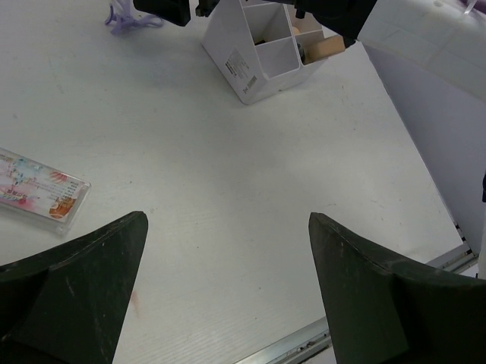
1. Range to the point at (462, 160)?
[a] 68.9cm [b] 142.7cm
a
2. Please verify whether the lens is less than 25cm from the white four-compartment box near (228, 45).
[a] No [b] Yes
a
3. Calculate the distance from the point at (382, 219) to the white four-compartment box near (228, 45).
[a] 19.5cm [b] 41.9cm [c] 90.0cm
b
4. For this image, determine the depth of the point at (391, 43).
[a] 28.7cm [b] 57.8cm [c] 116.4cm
a
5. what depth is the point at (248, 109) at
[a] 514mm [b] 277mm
a
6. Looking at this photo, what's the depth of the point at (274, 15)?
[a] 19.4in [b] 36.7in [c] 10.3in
a
